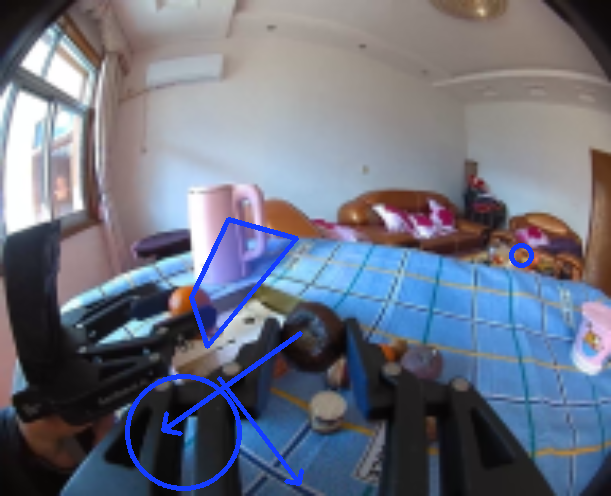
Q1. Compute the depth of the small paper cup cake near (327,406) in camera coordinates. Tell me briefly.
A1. Approximately 0.2m.

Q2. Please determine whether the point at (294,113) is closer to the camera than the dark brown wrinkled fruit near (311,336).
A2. nope

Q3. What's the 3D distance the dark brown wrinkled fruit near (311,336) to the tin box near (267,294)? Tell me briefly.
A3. Roughly 0.3m.

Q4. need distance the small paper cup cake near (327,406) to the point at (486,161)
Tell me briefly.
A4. About 4.7m, straight-line.

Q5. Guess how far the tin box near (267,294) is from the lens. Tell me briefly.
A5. Approximately 0.4m.

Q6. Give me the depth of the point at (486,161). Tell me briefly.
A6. That's 3.0m.

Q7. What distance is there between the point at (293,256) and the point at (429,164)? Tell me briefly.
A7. My estimate is 3.5m.

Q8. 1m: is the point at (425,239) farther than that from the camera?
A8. yep

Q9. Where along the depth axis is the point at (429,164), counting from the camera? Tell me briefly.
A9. 3.1m from the camera.

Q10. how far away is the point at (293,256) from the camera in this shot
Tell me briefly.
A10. Depth: 0.5m.

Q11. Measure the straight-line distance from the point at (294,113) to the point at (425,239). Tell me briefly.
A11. About 2.0m, straight-line.

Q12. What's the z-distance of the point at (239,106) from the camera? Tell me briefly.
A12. It's about 2.0m away.

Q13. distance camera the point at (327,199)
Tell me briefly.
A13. 2.6m or so.

